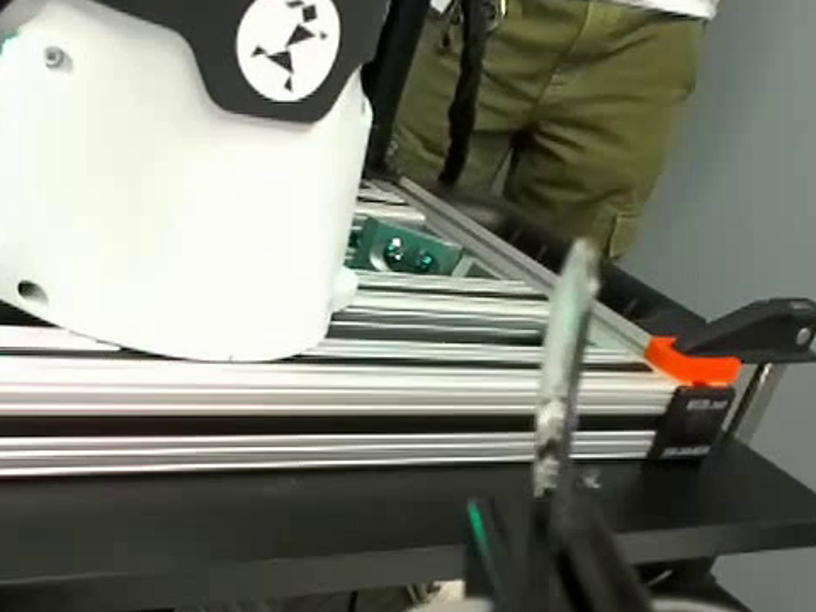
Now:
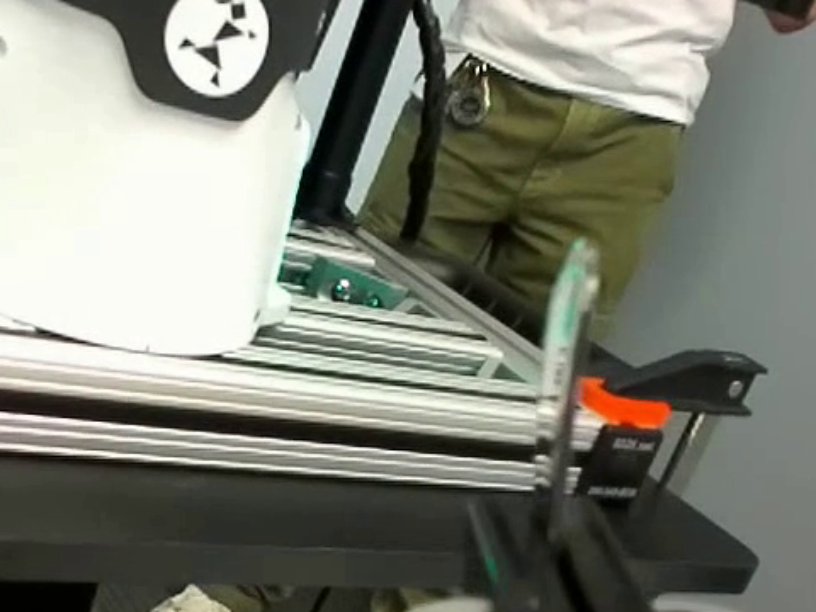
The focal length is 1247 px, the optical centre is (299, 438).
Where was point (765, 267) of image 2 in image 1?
[788, 156]
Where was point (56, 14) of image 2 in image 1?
[123, 27]
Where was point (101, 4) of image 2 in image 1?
[170, 16]
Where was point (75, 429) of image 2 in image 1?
[164, 446]
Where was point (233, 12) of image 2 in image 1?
[305, 15]
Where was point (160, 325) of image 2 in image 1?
[239, 333]
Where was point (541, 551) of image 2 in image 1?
on the gripper
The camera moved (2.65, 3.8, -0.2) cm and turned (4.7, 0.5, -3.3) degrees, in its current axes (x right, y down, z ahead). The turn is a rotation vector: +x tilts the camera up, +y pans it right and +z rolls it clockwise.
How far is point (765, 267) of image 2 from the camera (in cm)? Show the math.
Match in image 1: (788, 156)
Lens distortion: small
With the camera's turn undone = (788, 156) rotated by (-4.7, -0.5, 3.3) degrees = (781, 290)
Disparity in y = 290 - 267 = 23 px
Pixels from centre = 290 - 438 = -148 px
Depth = (focal length · move down - pixels from centre · move ahead) / disparity = (1247 · 3.8 - (-148) · (-0.2)) / 23 = (4738.6 - 29.6) / 23 = 4709 / 23 = 204.7 cm
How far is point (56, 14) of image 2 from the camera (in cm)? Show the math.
Match in image 1: (123, 27)
Lens distortion: small
With the camera's turn undone = (123, 27) rotated by (-4.7, -0.5, 3.3) degrees = (137, 128)
Disparity in y = 128 - 14 = 114 px
Pixels from centre = 128 - 438 = -310 px
Depth = (focal length · move down - pixels from centre · move ahead) / disparity = (1247 · 3.8 - (-310) · (-0.2)) / 114 = (4738.6 - 62) / 114 = 4676.6 / 114 = 41.0 cm
